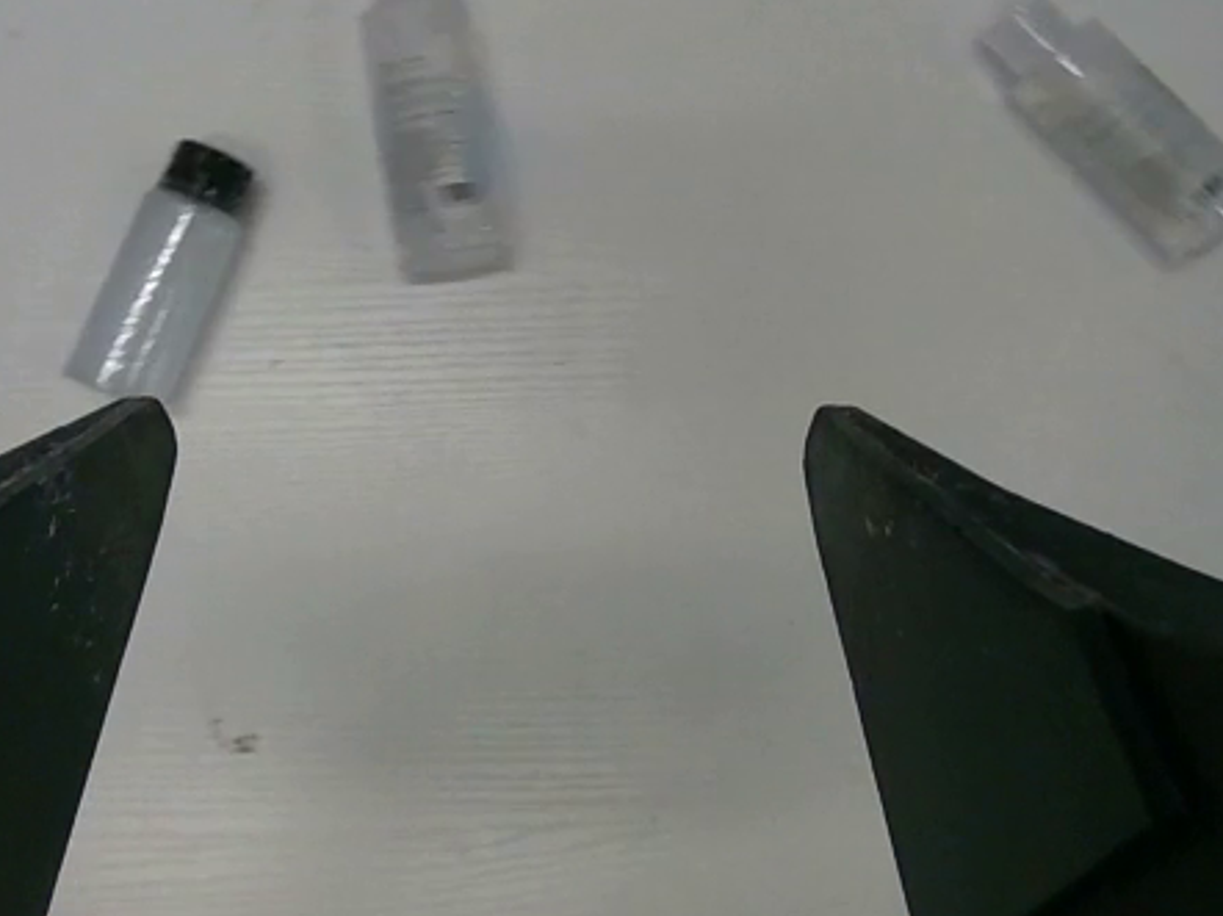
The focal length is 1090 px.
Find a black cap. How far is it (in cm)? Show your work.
Pixel: (203, 172)
Opposite edges: (170, 161), (248, 190)
Size in pixels = sqrt((248 - 170)**2 + (190 - 161)**2) = 83 px
Real size ~ 2.7 cm
Depth = focal length * real size / size in pixels = 1090 * 2.7 / 83 = 35.5 cm
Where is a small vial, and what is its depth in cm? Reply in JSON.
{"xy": [1097, 103], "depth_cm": 39.4}
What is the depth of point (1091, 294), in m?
0.42
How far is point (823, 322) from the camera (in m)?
0.41
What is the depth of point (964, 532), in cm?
9.7
